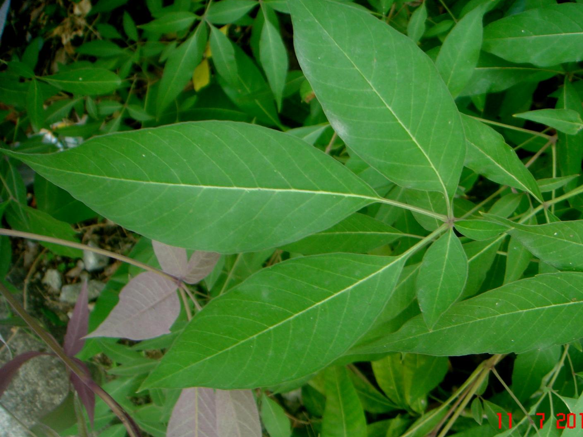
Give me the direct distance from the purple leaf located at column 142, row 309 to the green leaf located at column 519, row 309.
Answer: 4.1 in
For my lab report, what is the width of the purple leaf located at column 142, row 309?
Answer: 0.7 in
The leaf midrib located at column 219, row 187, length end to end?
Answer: 3.1 in
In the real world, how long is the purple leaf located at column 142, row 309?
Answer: 1.1 in
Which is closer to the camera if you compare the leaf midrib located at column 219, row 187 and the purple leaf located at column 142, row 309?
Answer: the leaf midrib
